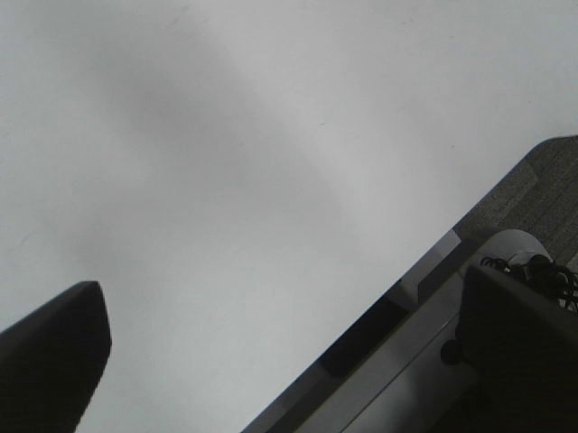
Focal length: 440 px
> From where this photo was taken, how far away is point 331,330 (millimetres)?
294
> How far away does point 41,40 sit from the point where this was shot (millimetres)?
242
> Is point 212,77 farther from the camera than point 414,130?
no
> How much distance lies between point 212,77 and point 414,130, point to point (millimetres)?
141
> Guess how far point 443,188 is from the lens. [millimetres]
315
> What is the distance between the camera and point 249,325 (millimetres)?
277
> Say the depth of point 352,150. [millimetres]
296
